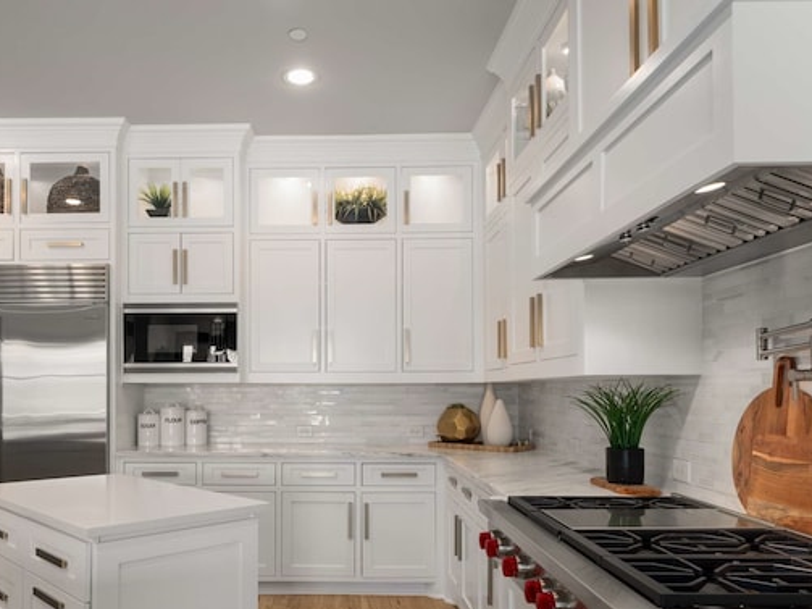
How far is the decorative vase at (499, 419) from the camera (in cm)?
394.9
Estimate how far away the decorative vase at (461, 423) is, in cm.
412.9
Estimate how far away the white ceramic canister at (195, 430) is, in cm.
433.2
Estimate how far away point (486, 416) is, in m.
4.143
